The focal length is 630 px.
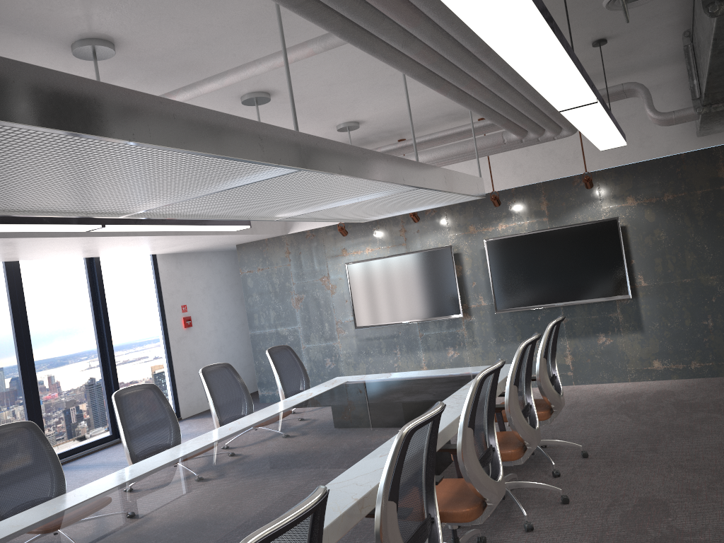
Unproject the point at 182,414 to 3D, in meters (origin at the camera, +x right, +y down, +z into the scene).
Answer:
(-2.75, 2.19, 9.59)

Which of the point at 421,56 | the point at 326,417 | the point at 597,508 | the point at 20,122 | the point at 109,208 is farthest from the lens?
the point at 326,417

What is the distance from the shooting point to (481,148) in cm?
628

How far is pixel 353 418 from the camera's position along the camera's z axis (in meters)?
4.39

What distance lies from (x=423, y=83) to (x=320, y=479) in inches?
91.4

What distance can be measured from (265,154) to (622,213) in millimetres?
5670

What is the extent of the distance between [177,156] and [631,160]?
614 centimetres

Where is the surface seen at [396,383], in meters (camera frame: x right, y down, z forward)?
(0.31, 0.98, 5.49)

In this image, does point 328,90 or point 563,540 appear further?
point 328,90

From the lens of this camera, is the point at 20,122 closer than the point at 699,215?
Yes

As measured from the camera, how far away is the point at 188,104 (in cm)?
247

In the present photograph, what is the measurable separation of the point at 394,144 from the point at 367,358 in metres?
3.26

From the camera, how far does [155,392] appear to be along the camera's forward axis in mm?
4832

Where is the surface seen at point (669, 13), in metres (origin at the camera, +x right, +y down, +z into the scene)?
(2.37, -1.98, 4.83)

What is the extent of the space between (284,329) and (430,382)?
470 cm

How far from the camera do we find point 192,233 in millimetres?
7665

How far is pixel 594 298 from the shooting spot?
7427mm

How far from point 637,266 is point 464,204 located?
7.33ft

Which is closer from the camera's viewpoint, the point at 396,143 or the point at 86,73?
the point at 86,73

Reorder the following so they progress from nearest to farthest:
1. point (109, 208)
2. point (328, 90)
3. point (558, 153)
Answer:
point (109, 208) < point (328, 90) < point (558, 153)

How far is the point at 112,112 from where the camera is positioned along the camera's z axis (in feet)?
6.96

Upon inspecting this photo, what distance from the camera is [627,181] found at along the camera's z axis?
24.0ft

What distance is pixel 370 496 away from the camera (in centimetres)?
283
